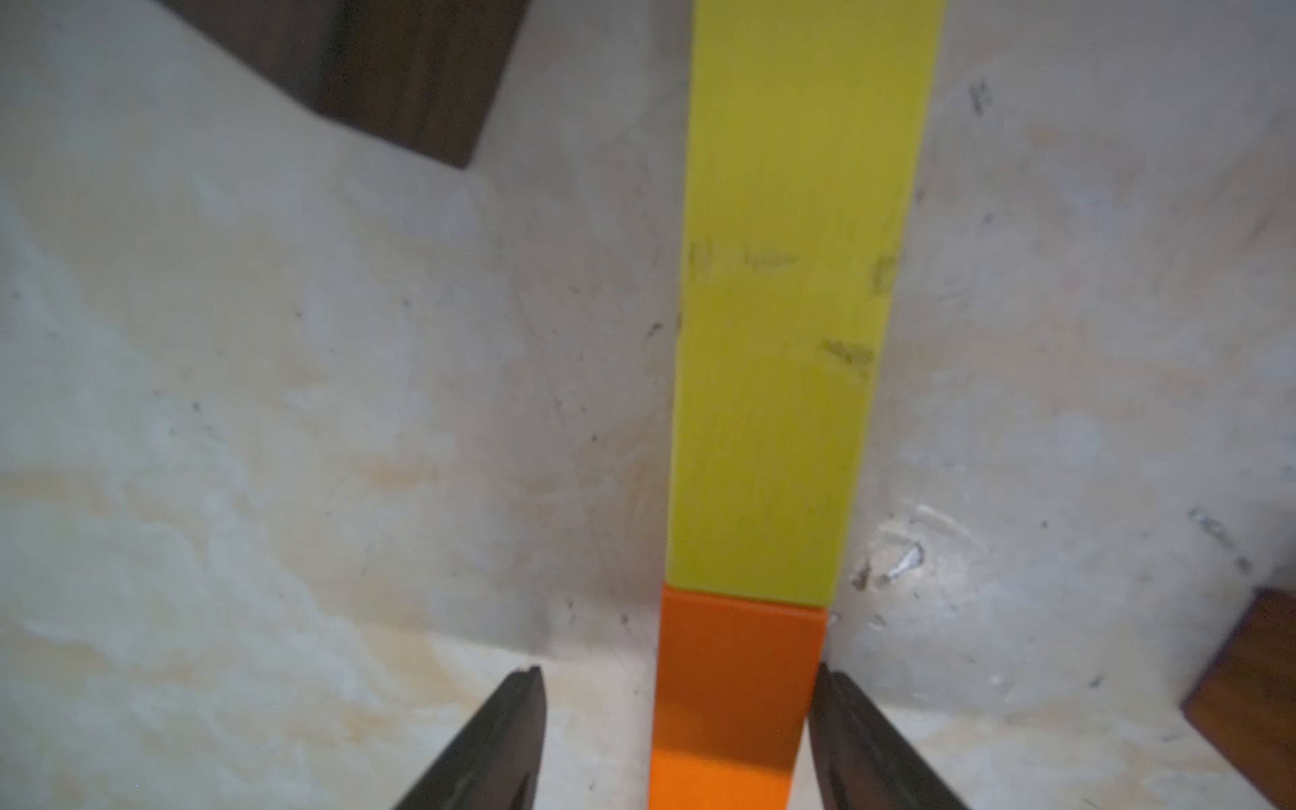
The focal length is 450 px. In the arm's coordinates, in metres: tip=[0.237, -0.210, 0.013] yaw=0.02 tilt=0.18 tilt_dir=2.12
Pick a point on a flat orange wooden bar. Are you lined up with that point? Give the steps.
Flat orange wooden bar: at (736, 674)
Spot straight below the gripper: (664, 685)
Error right in the image: about 0.013 m
Error up in the image: about 0.014 m
Image right, in the arm's axes = (cos(yaw), sin(yaw)) = (cos(0.02), sin(0.02)) = (1.000, 0.020)
Image up, in the arm's axes = (-sin(yaw), cos(yaw)) = (-0.020, 1.000)
Move = error right * image right + error up * image up = 0.013 * (1.000, 0.020) + 0.014 * (-0.020, 1.000) = (0.013, 0.014) m
Goal = tip + move = (0.237, -0.210) + (0.013, 0.014) = (0.250, -0.196) m
Length of the move = sqrt(0.013^2 + 0.014^2) = 0.019 m
Lined up (within 0.02 m)? 0.019 < 0.02, so yes
